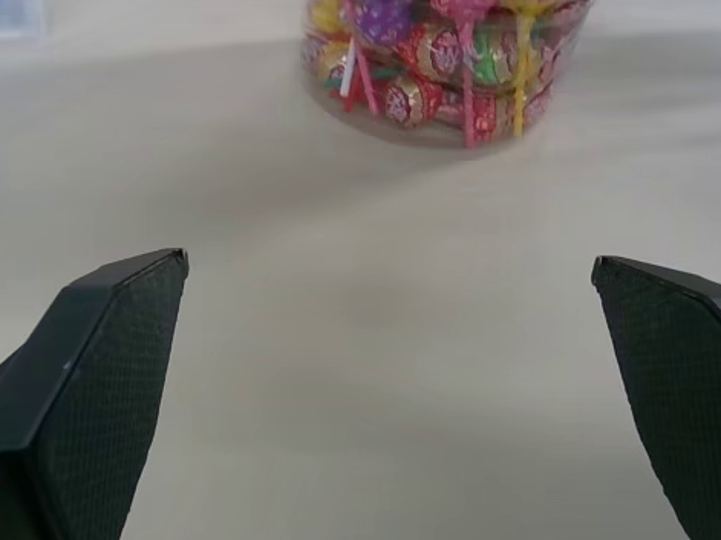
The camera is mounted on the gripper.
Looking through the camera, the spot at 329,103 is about 0.246 m away.
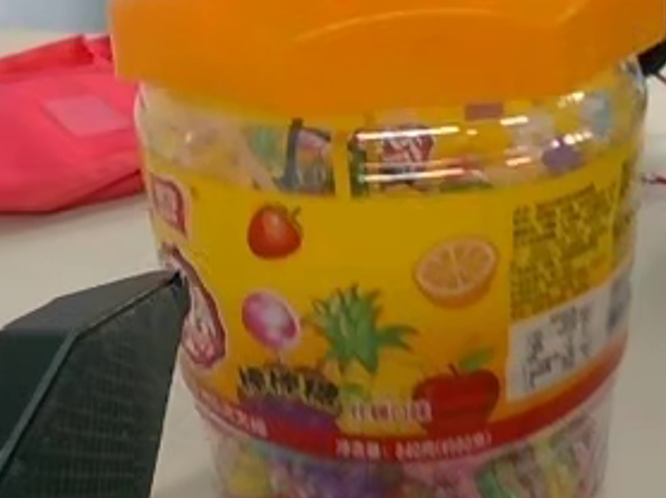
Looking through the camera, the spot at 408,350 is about 0.194 m away.
